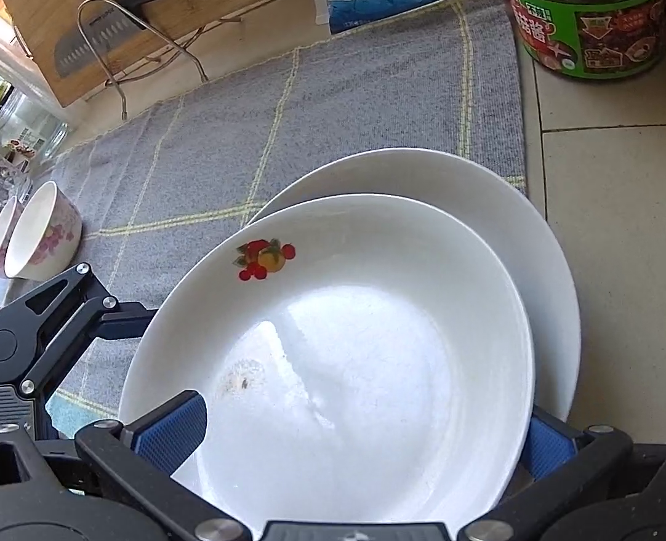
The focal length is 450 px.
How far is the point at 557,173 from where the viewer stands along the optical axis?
8.20 inches

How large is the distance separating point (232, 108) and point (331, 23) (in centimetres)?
10.9

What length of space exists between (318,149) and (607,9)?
198mm

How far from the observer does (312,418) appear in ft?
0.556

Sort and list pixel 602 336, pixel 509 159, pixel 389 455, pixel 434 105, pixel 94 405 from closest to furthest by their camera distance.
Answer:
pixel 389 455, pixel 602 336, pixel 509 159, pixel 434 105, pixel 94 405

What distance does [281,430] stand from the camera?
0.173 meters

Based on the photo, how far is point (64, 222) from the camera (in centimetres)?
39.9

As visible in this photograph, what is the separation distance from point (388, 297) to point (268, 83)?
266mm

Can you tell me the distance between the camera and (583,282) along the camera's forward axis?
0.598 ft

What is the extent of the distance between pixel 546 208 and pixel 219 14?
0.331m

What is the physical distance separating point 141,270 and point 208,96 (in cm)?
18.0

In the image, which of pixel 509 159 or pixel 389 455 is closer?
pixel 389 455

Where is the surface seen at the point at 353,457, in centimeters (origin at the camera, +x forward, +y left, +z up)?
(15.4, -0.7, -6.6)

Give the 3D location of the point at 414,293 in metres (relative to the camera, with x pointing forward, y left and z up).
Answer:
(0.166, -0.030, -0.008)

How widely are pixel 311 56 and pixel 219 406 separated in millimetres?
285

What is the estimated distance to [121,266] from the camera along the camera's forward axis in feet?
1.207

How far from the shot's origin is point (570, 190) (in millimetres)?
202

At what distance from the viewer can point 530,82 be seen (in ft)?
0.779

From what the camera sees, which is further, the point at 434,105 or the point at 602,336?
the point at 434,105

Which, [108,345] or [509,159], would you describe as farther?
[108,345]

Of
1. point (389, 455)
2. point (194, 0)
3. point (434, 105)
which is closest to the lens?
point (389, 455)

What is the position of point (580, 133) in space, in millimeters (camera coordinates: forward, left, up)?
(209, -129, 74)

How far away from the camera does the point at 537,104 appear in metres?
0.230
